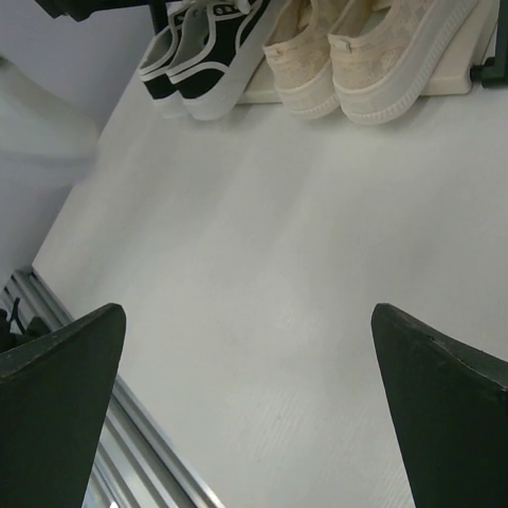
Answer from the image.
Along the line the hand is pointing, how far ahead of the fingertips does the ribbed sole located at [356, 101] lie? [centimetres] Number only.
27.5
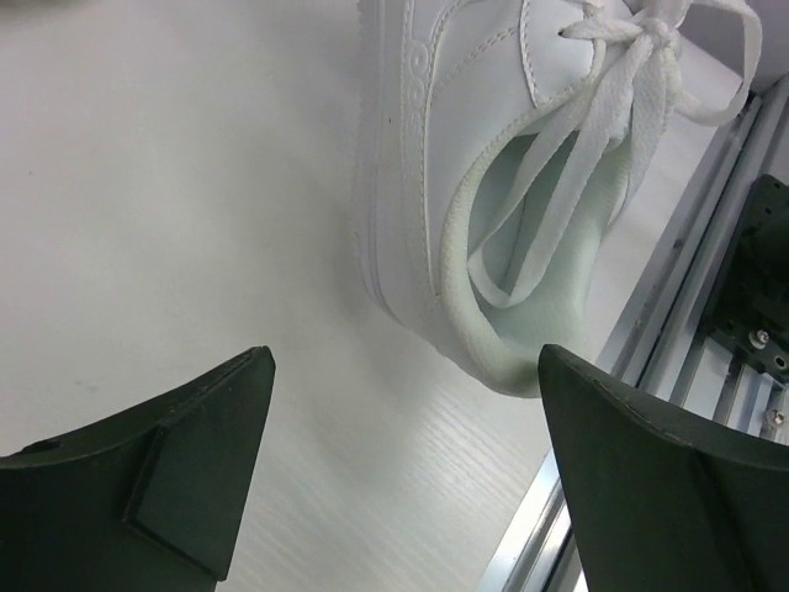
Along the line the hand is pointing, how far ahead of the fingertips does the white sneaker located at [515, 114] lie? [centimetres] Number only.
5.0
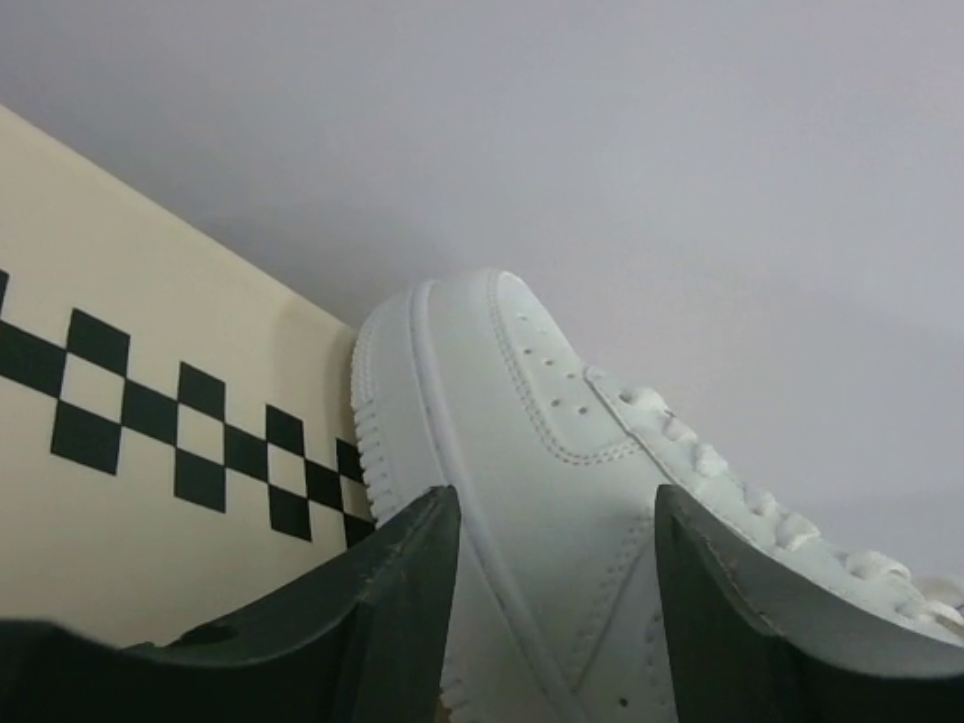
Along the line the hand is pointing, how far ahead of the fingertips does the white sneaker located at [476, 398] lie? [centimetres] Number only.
3.0
